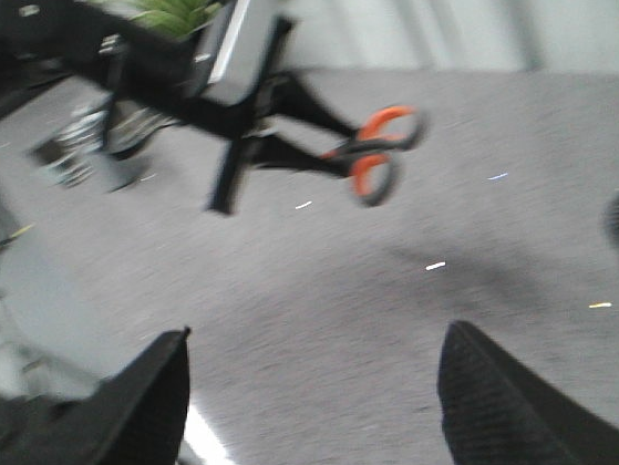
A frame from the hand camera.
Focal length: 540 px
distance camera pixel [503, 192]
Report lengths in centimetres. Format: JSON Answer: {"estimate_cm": 55.6}
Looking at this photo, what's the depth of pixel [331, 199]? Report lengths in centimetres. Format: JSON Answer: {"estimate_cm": 68.9}
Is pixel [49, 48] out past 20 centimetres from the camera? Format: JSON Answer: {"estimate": true}
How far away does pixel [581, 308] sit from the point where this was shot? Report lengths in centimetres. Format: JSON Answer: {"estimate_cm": 41.5}
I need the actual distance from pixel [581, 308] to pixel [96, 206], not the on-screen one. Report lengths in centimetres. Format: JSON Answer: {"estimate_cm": 88.3}
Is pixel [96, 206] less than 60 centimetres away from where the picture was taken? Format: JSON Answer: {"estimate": false}
